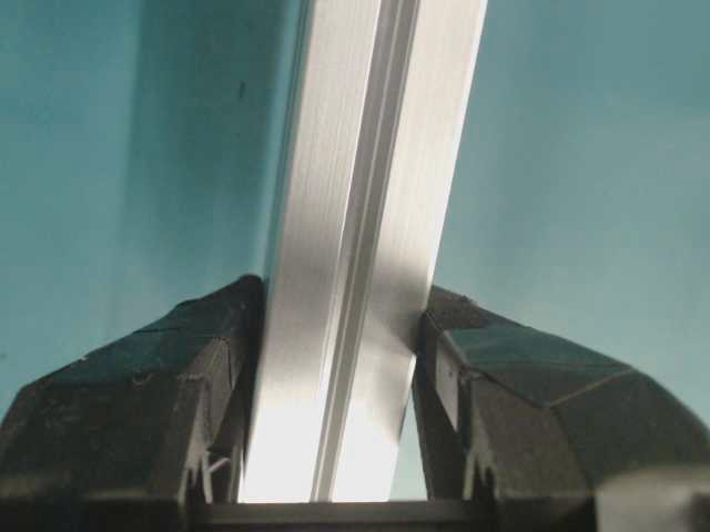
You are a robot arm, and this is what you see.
The estimated distance from the surface at [677, 84] to the surface at [493, 166] is eight centimetres.
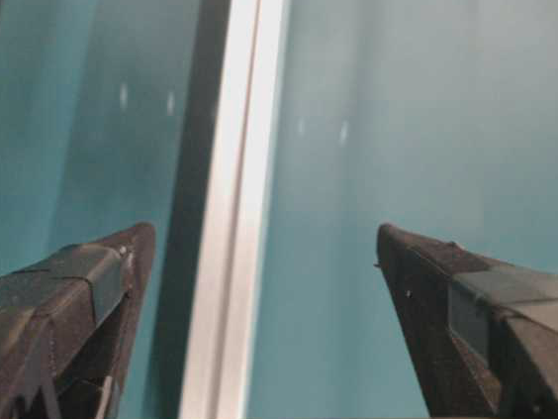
The estimated distance from the surface at [356, 20] to the surface at [81, 70] is twenty-one centimetres.
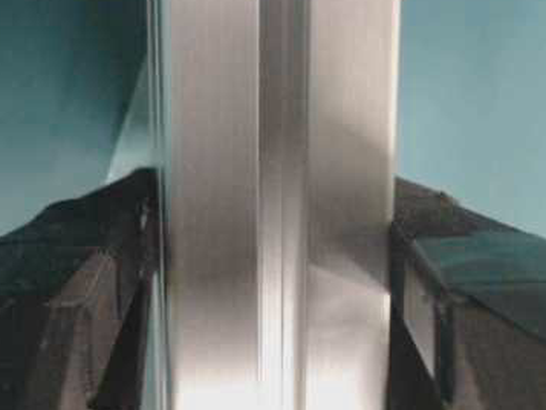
The estimated distance from the surface at [422, 80] to the surface at [8, 133] is eight centimetres.
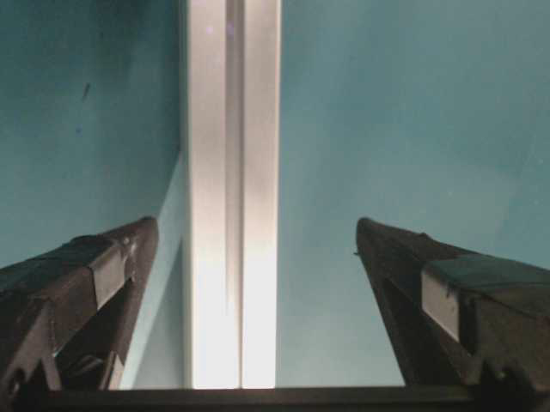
The estimated distance from the surface at [326, 324] to the surface at [169, 242] is nine centimetres.
